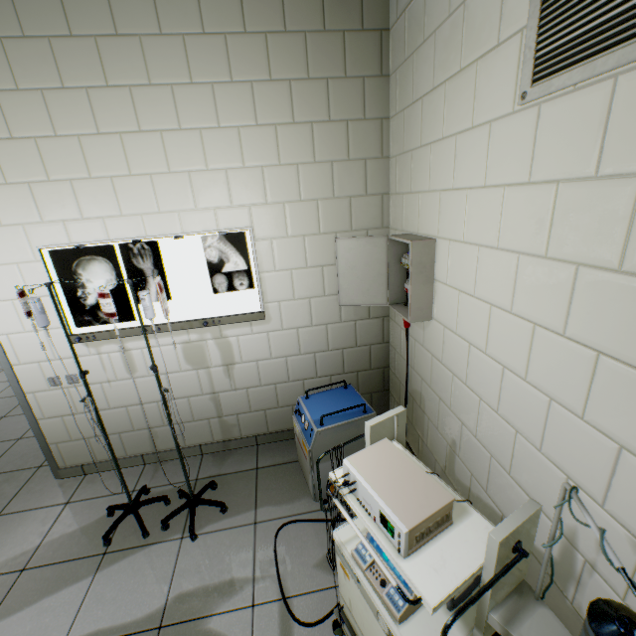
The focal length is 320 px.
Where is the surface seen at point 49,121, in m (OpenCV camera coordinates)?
(-1.66, -1.21, 1.97)

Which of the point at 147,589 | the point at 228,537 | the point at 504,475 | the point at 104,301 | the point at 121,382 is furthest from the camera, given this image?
the point at 121,382

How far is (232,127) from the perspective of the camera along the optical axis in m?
2.13

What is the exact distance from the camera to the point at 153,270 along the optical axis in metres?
2.25

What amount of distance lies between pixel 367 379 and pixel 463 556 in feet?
6.45

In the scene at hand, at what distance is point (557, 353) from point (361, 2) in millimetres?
2368

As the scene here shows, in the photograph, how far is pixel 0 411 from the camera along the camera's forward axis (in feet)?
12.7

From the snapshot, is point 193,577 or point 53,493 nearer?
point 193,577

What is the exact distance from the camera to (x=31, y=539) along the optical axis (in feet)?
7.45

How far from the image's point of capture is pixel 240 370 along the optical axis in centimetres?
272

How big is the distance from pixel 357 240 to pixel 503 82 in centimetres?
115

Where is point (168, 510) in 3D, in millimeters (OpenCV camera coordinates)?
(-1131, 1454, 2404)

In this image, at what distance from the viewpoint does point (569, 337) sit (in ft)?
3.50

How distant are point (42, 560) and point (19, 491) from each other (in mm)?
904

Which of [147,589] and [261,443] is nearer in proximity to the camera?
[147,589]

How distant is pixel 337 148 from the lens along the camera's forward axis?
2268 mm

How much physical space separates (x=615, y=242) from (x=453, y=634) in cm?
136

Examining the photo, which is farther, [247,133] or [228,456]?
[228,456]

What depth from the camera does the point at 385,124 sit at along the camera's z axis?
227 centimetres

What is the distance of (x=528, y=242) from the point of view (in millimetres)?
1188

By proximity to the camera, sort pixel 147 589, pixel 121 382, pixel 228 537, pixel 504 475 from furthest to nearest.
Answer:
pixel 121 382
pixel 228 537
pixel 147 589
pixel 504 475

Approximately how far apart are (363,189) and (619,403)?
6.47 ft

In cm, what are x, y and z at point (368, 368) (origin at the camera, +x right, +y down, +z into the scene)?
(46, 46, 291)
